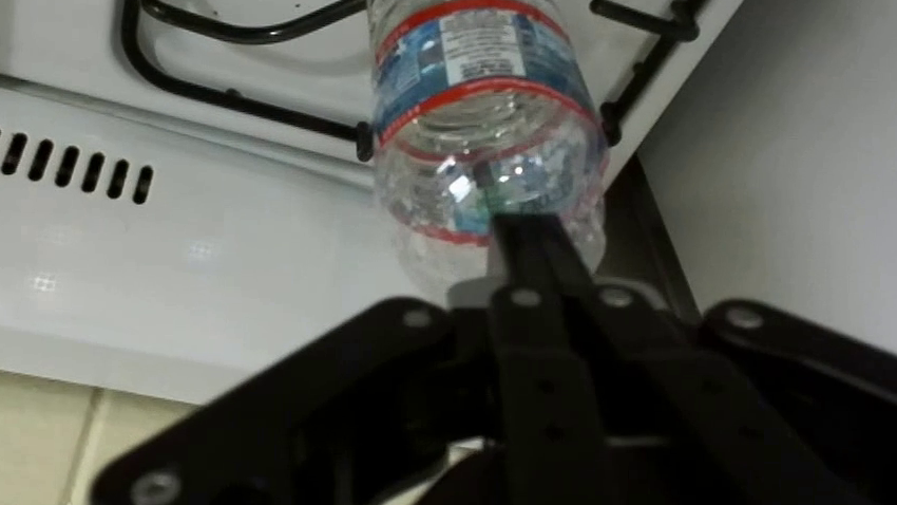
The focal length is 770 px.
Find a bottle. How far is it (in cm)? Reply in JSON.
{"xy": [490, 142], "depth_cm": 18.0}
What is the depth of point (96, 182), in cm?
34.3
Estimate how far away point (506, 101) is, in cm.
18.1
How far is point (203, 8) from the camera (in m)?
0.348
